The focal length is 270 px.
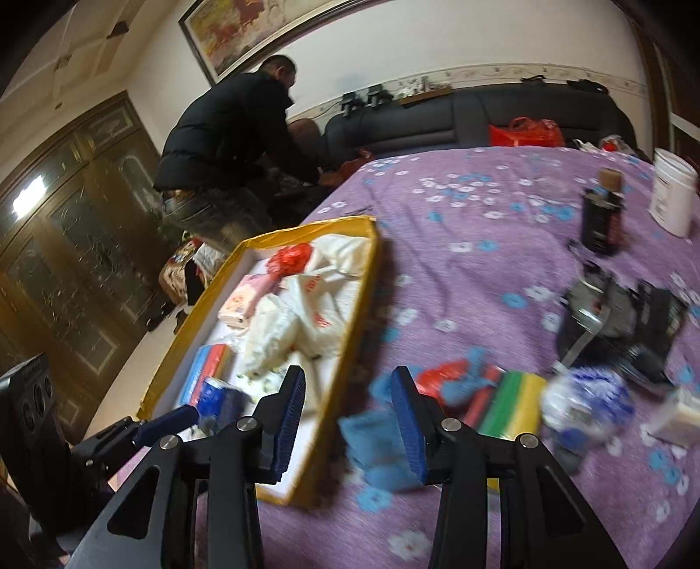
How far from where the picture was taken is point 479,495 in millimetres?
46

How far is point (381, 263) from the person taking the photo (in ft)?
1.016

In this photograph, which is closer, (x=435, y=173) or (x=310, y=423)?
(x=310, y=423)

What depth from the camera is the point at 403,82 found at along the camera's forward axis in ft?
3.827

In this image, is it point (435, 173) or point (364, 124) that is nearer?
point (435, 173)

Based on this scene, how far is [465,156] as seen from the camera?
0.486 metres

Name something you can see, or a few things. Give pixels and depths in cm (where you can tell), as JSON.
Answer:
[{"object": "metal-and-black clutter", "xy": [613, 320]}, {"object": "green-yellow sponge", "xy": [512, 403], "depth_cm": 14.0}, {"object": "blue cloth", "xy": [372, 438], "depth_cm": 14.7}, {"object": "dark bottle", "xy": [602, 219]}]

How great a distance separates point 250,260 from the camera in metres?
0.418

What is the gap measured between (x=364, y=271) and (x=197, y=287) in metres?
1.942

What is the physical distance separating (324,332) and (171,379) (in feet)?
0.702

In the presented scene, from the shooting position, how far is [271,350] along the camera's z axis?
222 millimetres

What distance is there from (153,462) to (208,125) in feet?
3.173

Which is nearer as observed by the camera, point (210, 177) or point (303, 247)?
point (303, 247)

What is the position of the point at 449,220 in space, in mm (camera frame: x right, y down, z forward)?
(143, -112, 341)

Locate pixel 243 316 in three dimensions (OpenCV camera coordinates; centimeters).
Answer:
(-12.0, 1.7, 29.9)

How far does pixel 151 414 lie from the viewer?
239 mm

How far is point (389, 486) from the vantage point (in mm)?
136

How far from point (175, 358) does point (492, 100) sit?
61.00 inches
